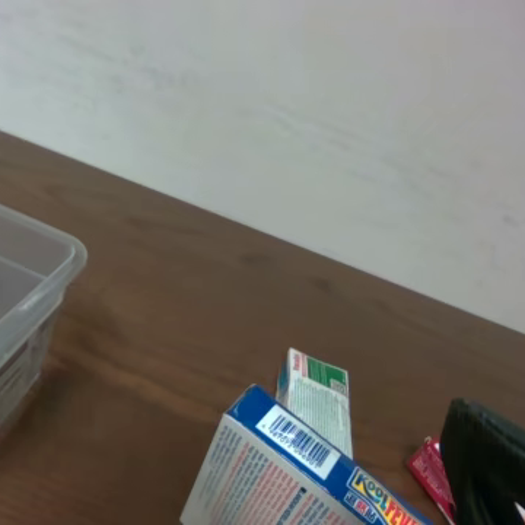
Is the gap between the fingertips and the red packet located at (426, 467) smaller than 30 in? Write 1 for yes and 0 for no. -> 1
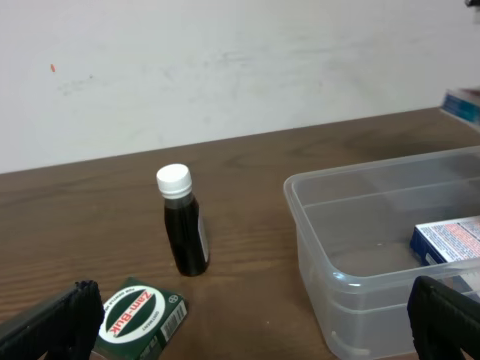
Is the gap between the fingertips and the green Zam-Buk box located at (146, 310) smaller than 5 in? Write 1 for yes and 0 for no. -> 0
